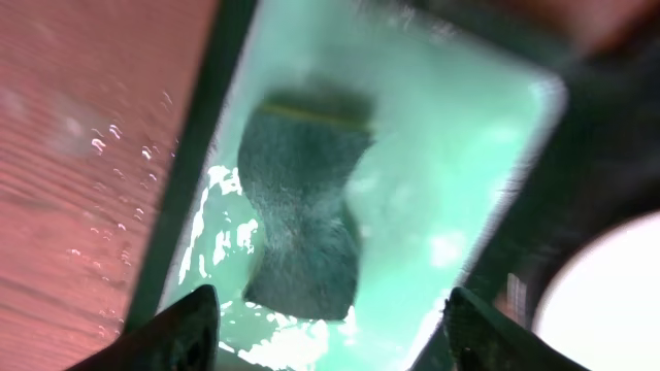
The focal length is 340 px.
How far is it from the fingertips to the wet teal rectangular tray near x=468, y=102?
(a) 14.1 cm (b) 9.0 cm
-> a
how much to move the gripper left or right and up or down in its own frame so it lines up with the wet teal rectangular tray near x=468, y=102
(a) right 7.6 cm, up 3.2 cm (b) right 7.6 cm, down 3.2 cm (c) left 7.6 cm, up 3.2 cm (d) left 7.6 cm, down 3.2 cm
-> a
